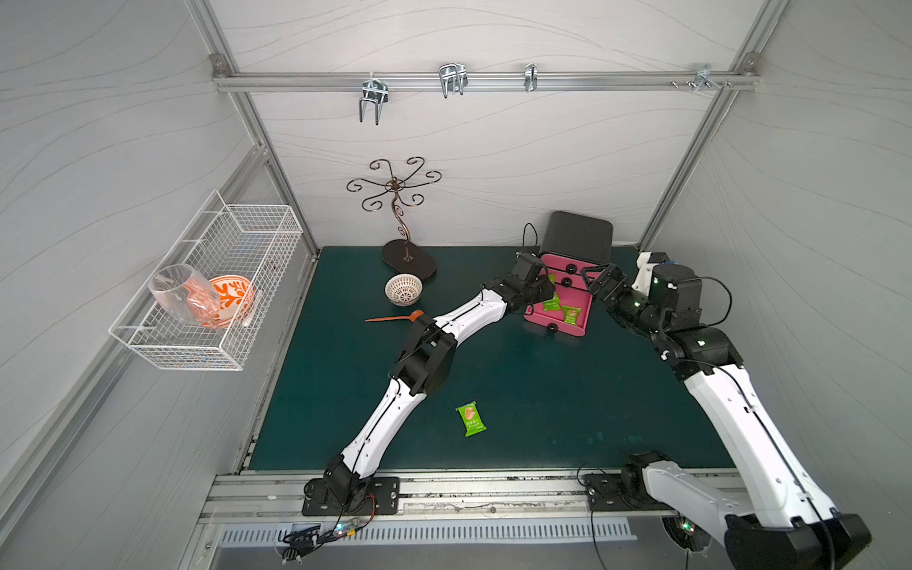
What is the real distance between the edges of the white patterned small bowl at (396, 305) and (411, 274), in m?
0.108
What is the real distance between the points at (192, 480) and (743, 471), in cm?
95.8
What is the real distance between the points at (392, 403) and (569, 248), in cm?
65.8
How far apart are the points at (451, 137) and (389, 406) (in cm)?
70.8
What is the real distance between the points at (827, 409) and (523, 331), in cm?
67.1
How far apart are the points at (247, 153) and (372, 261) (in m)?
0.465
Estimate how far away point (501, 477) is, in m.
0.784
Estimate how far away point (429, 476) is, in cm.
78.5
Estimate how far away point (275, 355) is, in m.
1.027
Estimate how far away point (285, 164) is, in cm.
101.3
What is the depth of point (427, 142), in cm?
97.7
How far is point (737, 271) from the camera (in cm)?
84.8
